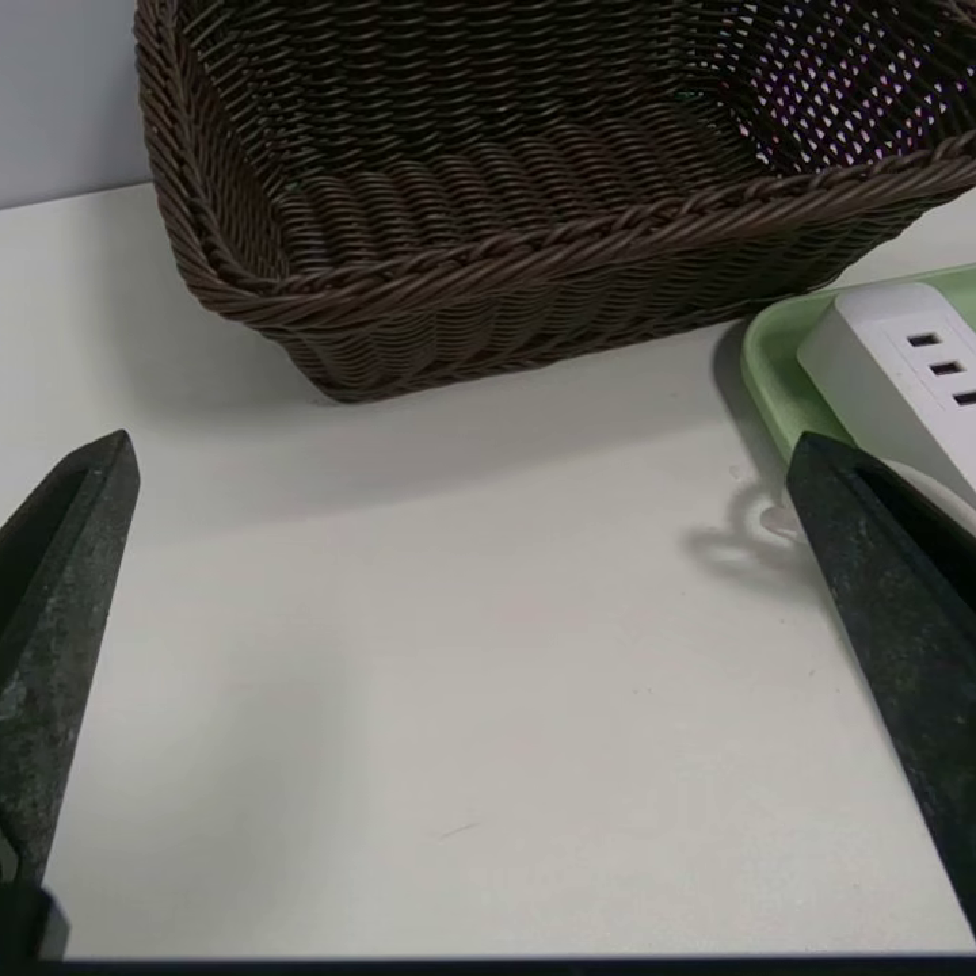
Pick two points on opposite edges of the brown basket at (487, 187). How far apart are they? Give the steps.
True span ≈ 26.0 cm
Opposite edges: (159, 200), (945, 200)
Span in the image = 945 − 159 = 786 px
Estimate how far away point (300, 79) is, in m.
0.39
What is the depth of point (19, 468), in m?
0.36
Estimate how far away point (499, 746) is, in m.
0.28
